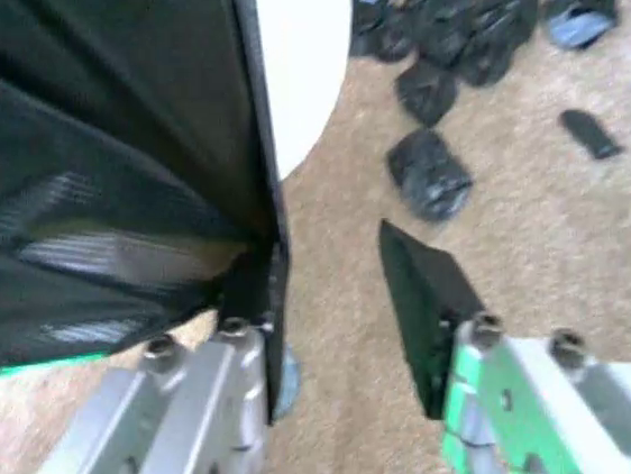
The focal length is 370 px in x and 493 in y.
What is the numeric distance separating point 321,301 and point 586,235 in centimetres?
25.2

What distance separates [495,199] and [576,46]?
14.6 centimetres

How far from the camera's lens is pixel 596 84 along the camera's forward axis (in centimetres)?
37.7

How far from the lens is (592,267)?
0.339 m

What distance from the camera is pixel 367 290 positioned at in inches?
15.08

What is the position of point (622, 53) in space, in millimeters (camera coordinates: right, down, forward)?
(301, -135, 377)

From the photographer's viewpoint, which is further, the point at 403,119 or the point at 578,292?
the point at 403,119

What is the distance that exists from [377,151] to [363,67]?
0.089m

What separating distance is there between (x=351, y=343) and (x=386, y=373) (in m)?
0.040

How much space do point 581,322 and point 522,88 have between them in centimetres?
18.7

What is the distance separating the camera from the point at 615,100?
1.210 feet

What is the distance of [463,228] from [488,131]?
3.36 inches

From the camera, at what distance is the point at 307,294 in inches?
15.54

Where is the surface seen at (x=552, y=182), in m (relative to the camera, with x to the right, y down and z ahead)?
(0.229, -0.040, 0.366)

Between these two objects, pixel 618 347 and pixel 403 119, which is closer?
pixel 618 347

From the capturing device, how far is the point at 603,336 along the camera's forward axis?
32.1 cm

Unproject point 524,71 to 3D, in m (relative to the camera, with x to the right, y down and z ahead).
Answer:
(0.221, -0.132, 0.400)

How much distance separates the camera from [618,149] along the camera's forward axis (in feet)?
1.173

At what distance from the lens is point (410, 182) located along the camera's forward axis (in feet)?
1.292

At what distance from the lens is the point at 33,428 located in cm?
42.8
